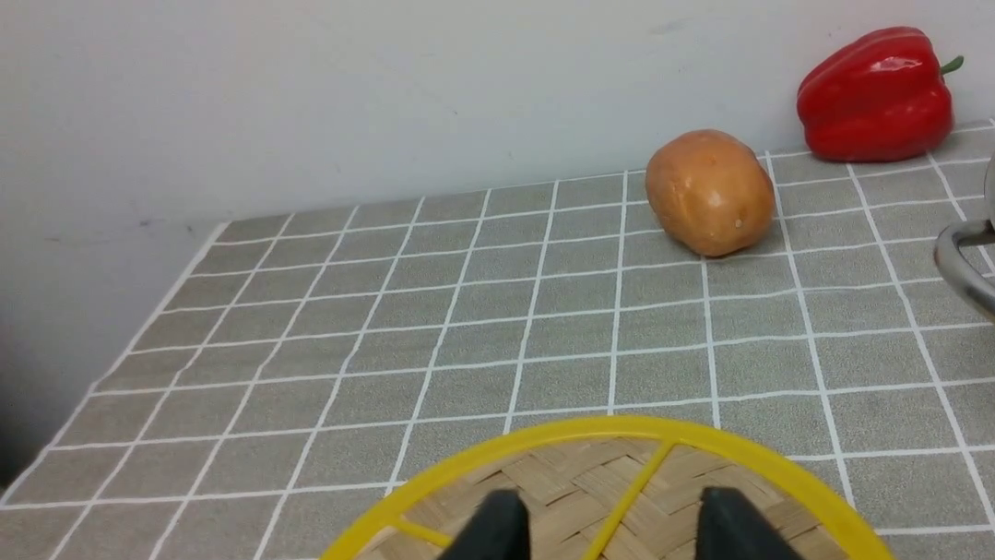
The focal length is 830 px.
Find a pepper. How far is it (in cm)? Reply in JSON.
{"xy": [874, 95], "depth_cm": 47.4}
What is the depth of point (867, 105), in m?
0.479
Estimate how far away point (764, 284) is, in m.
0.427
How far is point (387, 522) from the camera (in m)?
0.317
